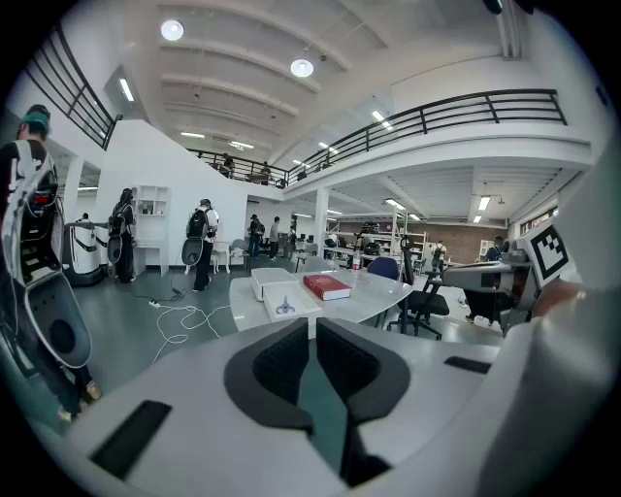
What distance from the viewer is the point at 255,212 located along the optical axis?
228.89 inches

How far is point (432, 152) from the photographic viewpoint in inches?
64.34

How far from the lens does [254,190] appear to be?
191.60 inches

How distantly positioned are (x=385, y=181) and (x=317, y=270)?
2.88 m

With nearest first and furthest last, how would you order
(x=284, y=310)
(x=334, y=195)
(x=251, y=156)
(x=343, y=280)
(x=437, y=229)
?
(x=284, y=310) < (x=343, y=280) < (x=334, y=195) < (x=437, y=229) < (x=251, y=156)

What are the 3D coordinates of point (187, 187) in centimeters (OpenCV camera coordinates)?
(-278.6, -136.7, 260.5)

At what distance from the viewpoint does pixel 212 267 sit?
3.22 m

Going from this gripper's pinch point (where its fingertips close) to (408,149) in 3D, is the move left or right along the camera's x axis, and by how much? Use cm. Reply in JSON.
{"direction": "right", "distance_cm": 162.6}

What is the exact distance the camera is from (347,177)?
10.012 ft

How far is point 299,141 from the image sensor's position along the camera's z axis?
5118 millimetres

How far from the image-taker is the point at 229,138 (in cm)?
554.8

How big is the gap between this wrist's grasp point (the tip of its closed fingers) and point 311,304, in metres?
0.48

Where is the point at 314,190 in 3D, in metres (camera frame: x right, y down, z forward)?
(0.118, -1.698, 4.160)

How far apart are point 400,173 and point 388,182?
35.28 inches

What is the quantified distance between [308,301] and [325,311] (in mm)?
89

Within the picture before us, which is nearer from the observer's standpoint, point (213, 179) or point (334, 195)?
point (213, 179)

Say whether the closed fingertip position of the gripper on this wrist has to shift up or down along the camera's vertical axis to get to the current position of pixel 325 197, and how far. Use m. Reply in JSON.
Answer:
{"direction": "up", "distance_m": 1.436}

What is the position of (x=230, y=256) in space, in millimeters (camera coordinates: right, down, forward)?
(-1952, 211, 3296)

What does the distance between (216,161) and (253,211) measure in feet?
7.87

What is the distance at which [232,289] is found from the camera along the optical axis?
697 millimetres

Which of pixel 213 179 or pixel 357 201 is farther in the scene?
pixel 357 201

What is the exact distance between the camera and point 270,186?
17.148 feet

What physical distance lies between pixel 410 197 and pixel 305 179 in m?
3.51

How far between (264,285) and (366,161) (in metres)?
3.04

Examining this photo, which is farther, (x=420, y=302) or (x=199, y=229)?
(x=199, y=229)

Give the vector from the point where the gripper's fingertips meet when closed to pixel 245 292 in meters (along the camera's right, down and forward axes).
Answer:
(-0.339, 0.172, 0.575)

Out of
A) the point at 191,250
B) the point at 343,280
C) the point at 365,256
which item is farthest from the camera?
the point at 365,256
